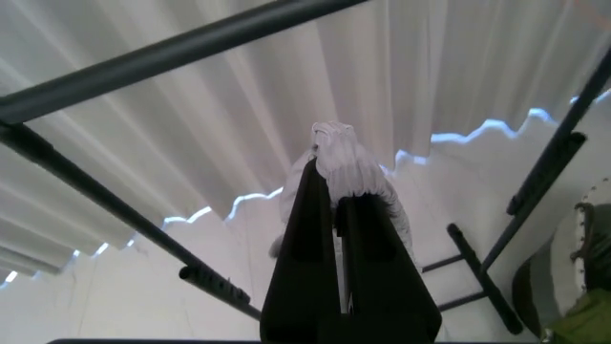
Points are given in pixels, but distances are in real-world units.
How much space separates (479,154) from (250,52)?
3.636 ft

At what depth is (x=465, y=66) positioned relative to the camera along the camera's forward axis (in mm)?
1131

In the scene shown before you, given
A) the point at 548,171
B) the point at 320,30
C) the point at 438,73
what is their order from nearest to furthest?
the point at 548,171, the point at 320,30, the point at 438,73

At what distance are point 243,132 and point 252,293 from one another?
653 millimetres

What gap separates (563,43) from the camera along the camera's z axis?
1105 millimetres

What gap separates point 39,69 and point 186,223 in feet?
2.92

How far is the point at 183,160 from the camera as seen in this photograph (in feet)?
3.92

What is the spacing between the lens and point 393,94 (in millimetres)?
1138

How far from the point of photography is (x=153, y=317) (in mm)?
1292

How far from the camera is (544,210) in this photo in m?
1.19

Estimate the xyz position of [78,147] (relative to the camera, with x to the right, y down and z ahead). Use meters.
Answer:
(-0.798, -0.091, 1.079)

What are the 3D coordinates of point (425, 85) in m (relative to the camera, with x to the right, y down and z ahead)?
(0.443, -0.321, 1.126)

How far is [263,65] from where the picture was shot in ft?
3.20

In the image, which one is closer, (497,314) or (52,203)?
(497,314)

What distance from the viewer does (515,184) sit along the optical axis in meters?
1.28

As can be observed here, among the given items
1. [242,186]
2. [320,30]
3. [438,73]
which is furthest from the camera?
[242,186]

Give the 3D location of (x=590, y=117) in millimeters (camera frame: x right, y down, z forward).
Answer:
(1290, -254, 1380)

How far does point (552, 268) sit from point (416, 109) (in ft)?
2.28

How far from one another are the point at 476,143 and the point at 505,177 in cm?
20.6

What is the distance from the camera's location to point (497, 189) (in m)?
1.29

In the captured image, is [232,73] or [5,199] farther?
[5,199]

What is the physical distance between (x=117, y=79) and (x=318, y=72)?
85.6cm

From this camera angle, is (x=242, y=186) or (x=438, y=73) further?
(x=242, y=186)
